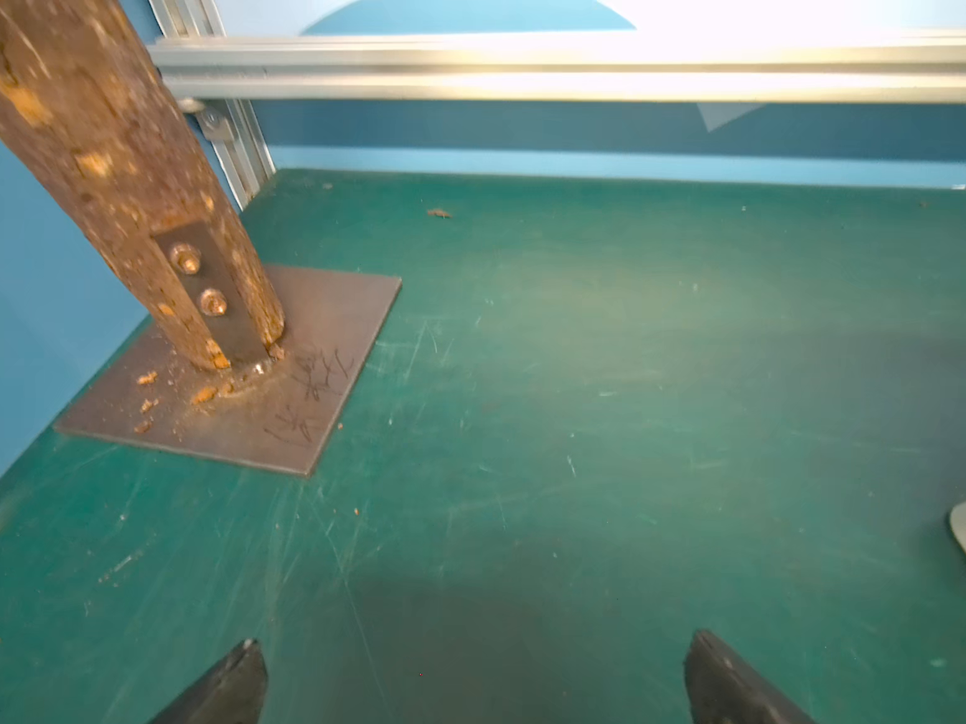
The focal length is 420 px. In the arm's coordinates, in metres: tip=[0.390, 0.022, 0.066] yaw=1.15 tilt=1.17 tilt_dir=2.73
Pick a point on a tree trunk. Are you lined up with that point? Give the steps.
Tree trunk: at (48, 66)
Going straight down, the gripper lands at: (478, 685)
Error right in the picture ≈ -0.124 m
Error up in the picture ≈ 0.132 m
Picture right, in the arm's axes = (cos(yaw), sin(yaw)) = (cos(1.15), sin(1.15)) = (0.408, 0.913)
Picture up, in the arm's axes = (-sin(yaw), cos(yaw)) = (-0.913, 0.408)
Move = error right × picture right + error up × picture up = -0.124 × (0.408, 0.913) + 0.132 × (-0.913, 0.408) = (-0.171, -0.059) m
New position = tip + move = (0.390, 0.022) + (-0.171, -0.059) = (0.219, -0.037) m
Length of the move = √((-0.171)² + (-0.059)²) = 0.181 m
Lined up (within 0.02 m)? 0.181 ≥ 0.02, so no
